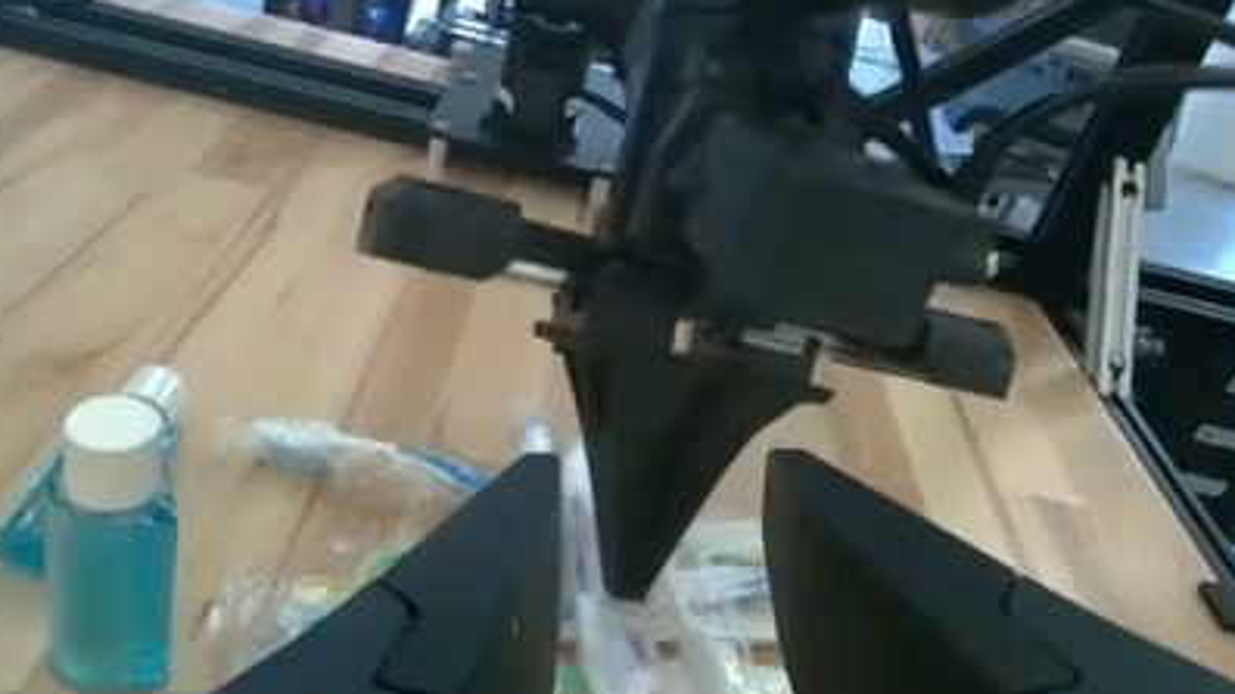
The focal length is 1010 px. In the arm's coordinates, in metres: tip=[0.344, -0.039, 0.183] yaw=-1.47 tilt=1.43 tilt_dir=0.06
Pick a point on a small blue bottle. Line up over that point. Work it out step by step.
Small blue bottle: at (113, 536)
Where the gripper would land: below the image
Error right in the image ≈ -0.103 m
Error up in the image ≈ 0.113 m
Image right, in the arm's axes = (cos(yaw), sin(yaw)) = (cos(-1.47), sin(-1.47)) = (0.101, -0.995)
Image up, in the arm's axes = (-sin(yaw), cos(yaw)) = (0.995, 0.101)
Move = error right × image right + error up × image up = -0.103 × (0.101, -0.995) + 0.113 × (0.995, 0.101) = (0.102, 0.114) m
Goal = tip + move = (0.344, -0.039) + (0.102, 0.114) = (0.446, 0.075) m
Distance to move = √(0.102² + 0.114²) = 0.153 m
Lined up to begin with (within 0.02 m)? 0.153 ≥ 0.02, so no
